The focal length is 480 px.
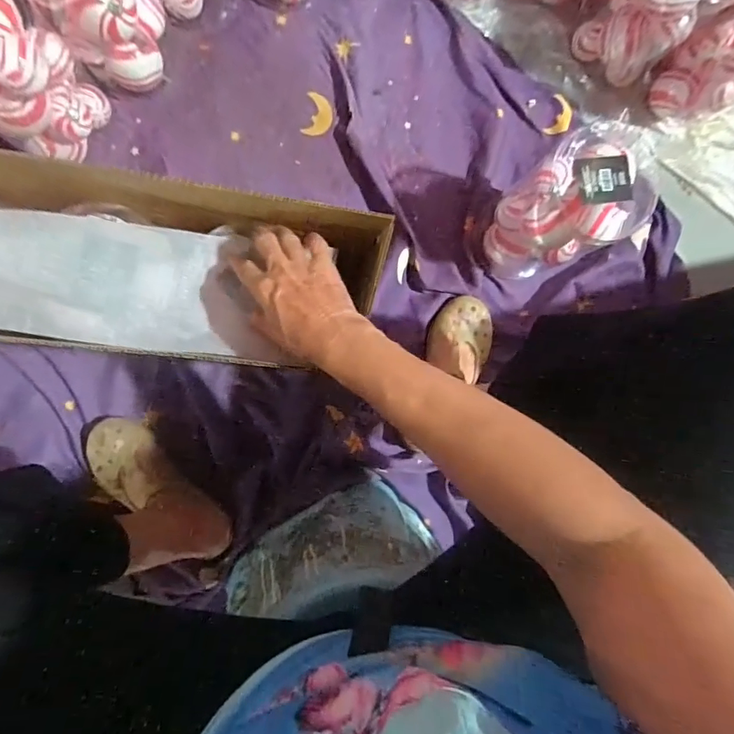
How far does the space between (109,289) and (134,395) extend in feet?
0.857

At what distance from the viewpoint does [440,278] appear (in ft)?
2.234

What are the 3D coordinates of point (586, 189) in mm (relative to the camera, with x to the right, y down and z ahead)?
(231, -187, 508)

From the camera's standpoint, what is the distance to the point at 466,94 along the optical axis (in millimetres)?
710

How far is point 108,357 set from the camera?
0.653 meters

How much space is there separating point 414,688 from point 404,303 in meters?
0.534

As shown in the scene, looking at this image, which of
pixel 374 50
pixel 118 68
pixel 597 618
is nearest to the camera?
pixel 597 618

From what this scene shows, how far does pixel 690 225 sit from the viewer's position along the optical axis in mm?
788

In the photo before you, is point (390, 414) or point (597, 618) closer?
point (597, 618)

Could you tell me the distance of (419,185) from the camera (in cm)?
71.0

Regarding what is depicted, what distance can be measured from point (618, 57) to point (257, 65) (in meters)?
0.501

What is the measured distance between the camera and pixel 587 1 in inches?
28.33

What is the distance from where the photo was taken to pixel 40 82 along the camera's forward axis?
46.0 centimetres

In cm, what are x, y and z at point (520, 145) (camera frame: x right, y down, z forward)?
(22.8, -32.9, 71.6)

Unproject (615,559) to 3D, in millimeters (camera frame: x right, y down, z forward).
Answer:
(132, 102, 256)

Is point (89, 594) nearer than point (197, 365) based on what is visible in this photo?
Yes

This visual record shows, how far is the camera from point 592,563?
0.877 ft

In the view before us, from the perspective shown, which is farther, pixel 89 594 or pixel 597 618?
pixel 89 594

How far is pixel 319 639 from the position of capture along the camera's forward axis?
337 mm

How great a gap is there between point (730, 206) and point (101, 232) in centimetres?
88.8

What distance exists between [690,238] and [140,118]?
860 mm

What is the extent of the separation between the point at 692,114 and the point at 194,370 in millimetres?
817

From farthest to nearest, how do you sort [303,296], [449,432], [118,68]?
[118,68] → [303,296] → [449,432]
